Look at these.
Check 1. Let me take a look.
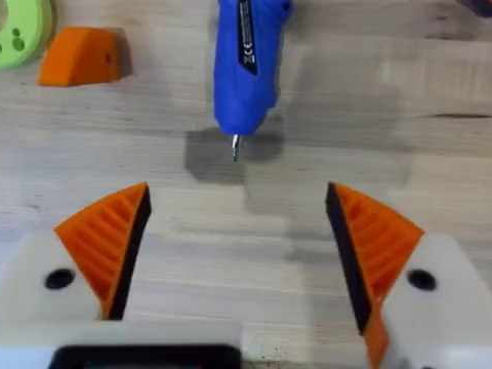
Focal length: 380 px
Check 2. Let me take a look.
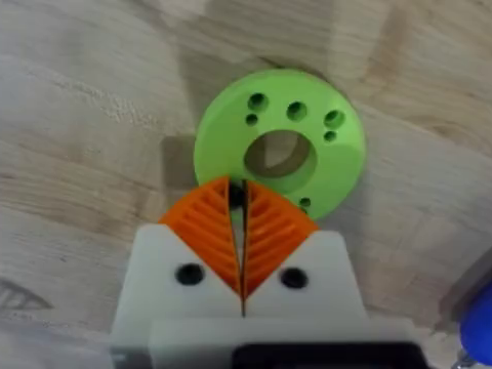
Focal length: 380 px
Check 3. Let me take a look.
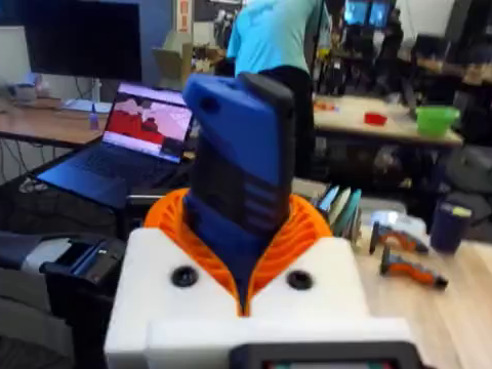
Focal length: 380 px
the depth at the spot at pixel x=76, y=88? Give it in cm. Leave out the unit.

261.0

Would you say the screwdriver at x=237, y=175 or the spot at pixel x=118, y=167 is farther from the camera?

spot at pixel x=118, y=167

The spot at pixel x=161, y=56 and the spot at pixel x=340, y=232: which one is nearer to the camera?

spot at pixel x=340, y=232

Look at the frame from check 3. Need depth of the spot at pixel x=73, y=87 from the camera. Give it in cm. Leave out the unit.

259.1

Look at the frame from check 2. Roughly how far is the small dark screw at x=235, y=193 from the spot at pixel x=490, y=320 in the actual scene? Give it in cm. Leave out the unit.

19.6

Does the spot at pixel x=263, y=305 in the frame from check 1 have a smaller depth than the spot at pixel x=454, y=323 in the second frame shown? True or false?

False.

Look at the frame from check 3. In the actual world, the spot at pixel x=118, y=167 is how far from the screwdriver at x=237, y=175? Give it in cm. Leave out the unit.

94.1

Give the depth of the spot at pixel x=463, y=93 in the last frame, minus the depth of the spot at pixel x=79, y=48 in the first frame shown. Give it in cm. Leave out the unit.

485.7

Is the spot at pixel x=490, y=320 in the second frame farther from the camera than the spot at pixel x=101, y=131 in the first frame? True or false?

False.

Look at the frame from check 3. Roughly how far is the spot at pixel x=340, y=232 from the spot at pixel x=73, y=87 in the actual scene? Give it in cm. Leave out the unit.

241.4

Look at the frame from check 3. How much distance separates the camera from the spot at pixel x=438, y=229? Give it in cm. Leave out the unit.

81.3

